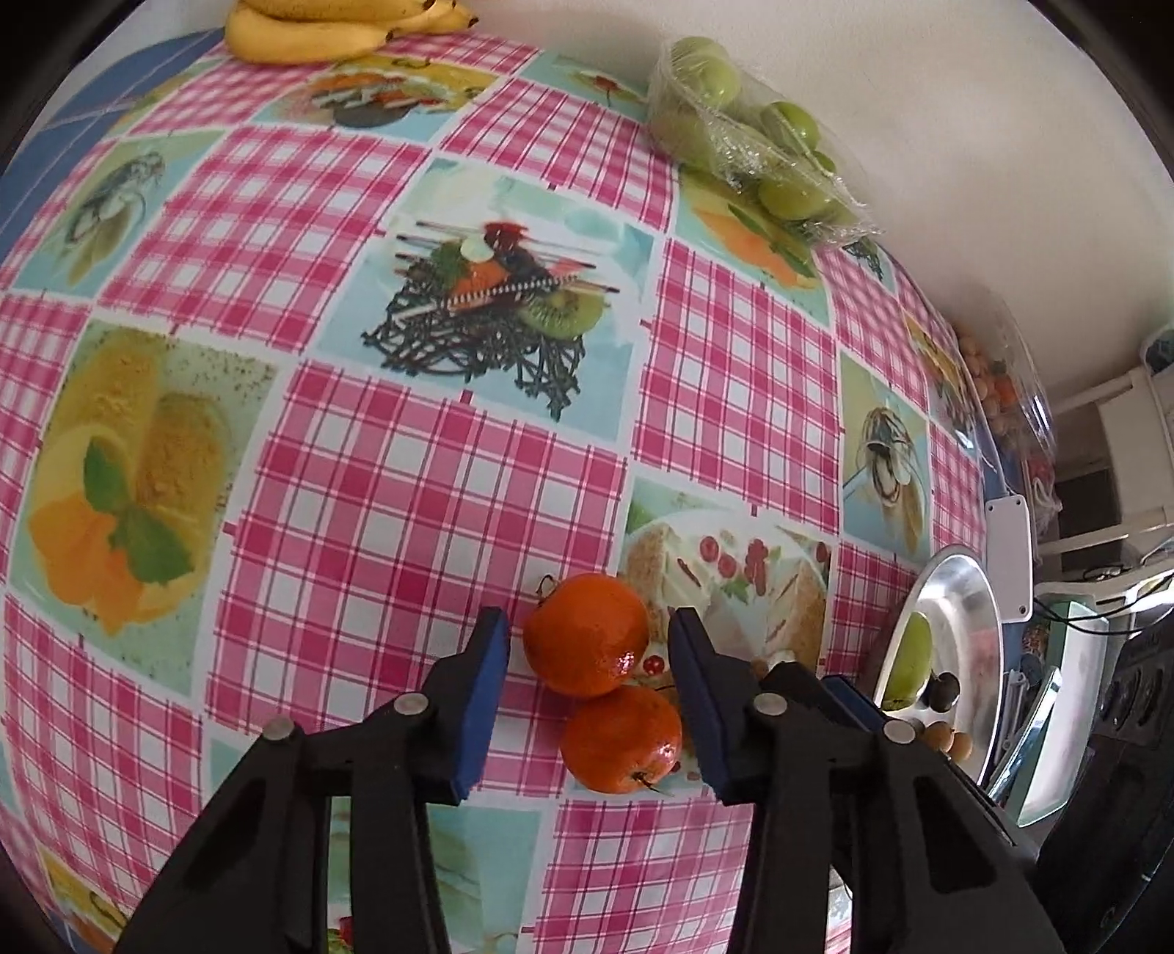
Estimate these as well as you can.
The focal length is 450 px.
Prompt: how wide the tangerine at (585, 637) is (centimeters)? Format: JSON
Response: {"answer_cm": 3.6}

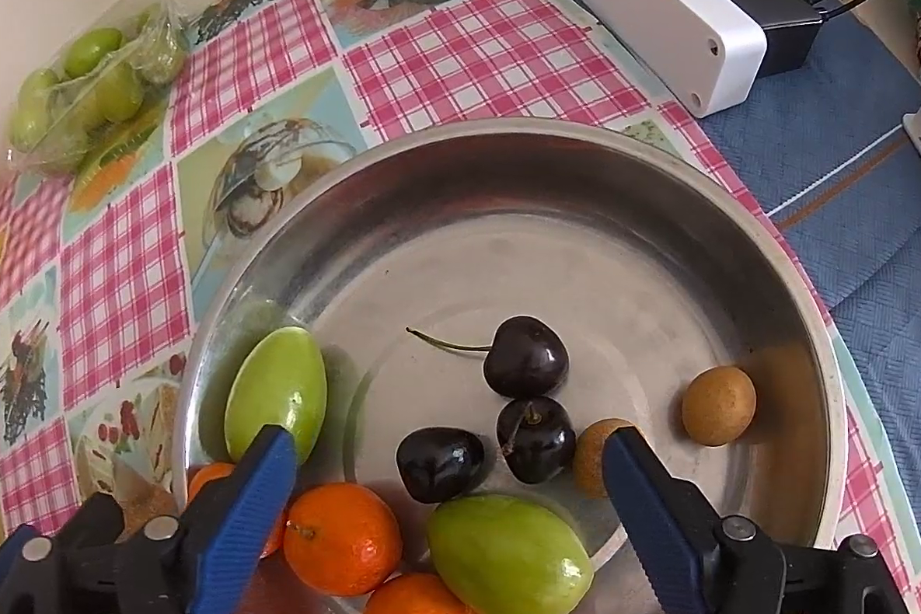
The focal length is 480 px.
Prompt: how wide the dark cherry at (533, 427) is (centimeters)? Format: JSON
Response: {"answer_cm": 2.3}

